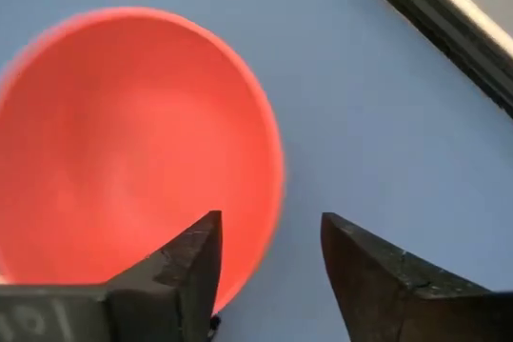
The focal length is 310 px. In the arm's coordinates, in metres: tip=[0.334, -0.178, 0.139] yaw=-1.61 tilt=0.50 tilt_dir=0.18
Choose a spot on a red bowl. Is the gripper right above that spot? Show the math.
Red bowl: at (125, 143)
Going straight down, the gripper lands at: (276, 222)
Offset right in the picture ~ -0.096 m
Offset up in the picture ~ 0.048 m
Picture right, in the arm's axes = (cos(yaw), sin(yaw)) = (cos(-1.61), sin(-1.61)) = (-0.039, -0.999)
Picture up, in the arm's axes = (-sin(yaw), cos(yaw)) = (0.999, -0.039)
Move = offset right * picture right + offset up * picture up = -0.096 * (-0.039, -0.999) + 0.048 * (0.999, -0.039) = (0.052, 0.094) m
Target = tip + move = (0.334, -0.178) + (0.052, 0.094) = (0.386, -0.084) m
Length of the move = sqrt(0.052**2 + 0.094**2) = 0.107 m
Lined up (within 0.02 m)? 0.107 >= 0.02, so no
